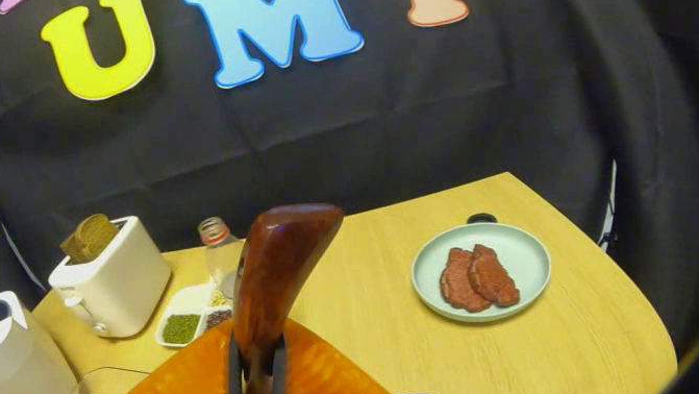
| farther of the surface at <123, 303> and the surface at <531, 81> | surface at <531, 81> |
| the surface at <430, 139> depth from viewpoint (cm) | 76 |
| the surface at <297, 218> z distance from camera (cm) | 9 |
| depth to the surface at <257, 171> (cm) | 76 |
